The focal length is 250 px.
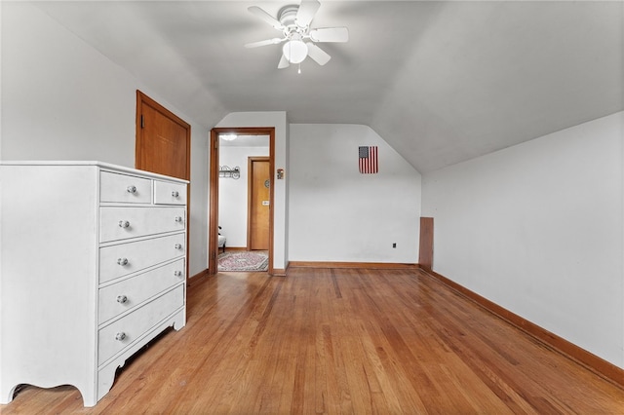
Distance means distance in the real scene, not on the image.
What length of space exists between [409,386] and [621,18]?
81.1 inches

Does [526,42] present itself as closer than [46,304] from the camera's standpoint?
No

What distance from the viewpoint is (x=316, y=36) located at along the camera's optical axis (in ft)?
5.60

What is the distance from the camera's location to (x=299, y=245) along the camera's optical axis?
4047mm

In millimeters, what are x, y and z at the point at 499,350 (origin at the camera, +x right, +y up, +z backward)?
(1274, -969, -1665)

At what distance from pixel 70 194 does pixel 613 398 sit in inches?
112

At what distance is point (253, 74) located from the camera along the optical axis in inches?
98.4

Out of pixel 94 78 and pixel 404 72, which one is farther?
pixel 404 72

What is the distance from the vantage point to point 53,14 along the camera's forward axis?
4.67 ft

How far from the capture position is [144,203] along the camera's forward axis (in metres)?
1.48

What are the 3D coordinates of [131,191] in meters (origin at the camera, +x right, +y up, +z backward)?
(-1.00, 0.09, -1.36)

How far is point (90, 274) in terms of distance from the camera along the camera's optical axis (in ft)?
3.74

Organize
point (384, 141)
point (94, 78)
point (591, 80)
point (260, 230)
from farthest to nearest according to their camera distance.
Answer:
point (260, 230), point (384, 141), point (94, 78), point (591, 80)

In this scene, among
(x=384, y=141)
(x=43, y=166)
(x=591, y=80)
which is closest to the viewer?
(x=43, y=166)

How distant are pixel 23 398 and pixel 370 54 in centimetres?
310

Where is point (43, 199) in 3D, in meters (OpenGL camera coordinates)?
(-1.24, 0.04, -1.13)

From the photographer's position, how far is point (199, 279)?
3.20 m

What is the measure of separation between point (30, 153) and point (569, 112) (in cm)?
325

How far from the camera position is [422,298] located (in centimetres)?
265

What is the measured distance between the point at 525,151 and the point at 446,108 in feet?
2.53

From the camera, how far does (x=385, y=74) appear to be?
96.7 inches

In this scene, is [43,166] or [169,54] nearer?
[43,166]

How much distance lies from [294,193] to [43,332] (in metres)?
3.18
